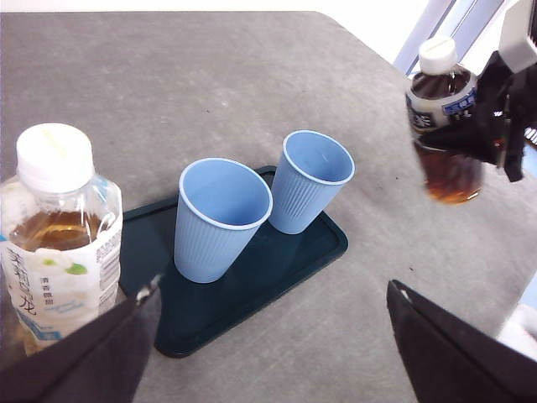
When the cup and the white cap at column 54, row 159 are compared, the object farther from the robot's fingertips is the cup.
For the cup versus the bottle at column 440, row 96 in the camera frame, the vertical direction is down.
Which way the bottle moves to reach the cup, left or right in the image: left.
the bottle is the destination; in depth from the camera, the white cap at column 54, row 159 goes farther
